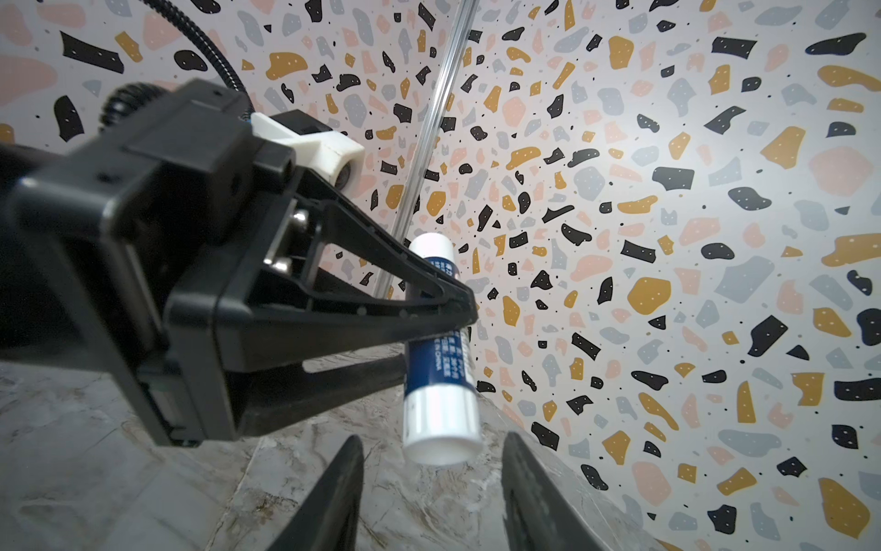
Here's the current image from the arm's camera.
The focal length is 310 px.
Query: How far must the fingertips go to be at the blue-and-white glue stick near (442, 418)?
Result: 0.011 m.
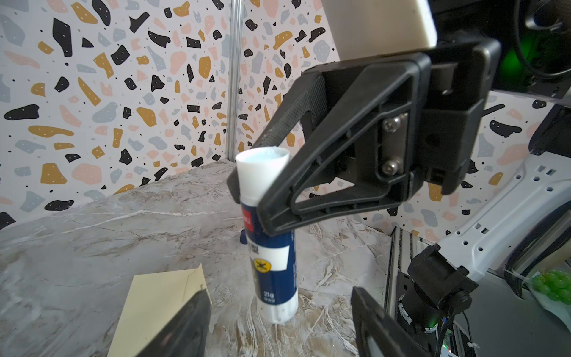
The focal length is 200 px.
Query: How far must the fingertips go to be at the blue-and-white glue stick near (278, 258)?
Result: 0.019 m.
